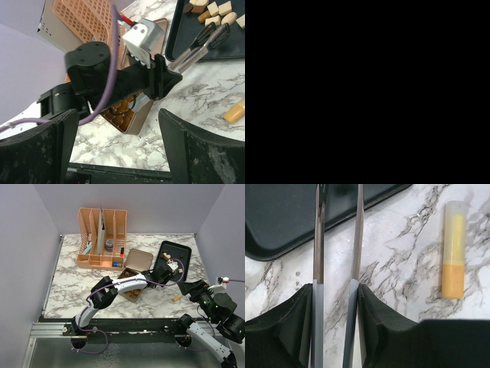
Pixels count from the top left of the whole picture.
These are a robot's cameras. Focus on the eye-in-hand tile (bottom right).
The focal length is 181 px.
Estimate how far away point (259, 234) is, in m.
0.23
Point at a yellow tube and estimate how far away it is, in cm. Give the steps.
Pixel: (453, 249)
Edges: (452, 299), (455, 201)
Size in the image = √((455 - 452)² + (299 - 201)²) = 98 px
Physical size ≈ 11.8 cm
Distance from the camera = focal length · physical size / size in the image = 181 · 11.8 / 98 = 21.8 cm
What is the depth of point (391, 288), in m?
0.23
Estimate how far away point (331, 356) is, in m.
0.23
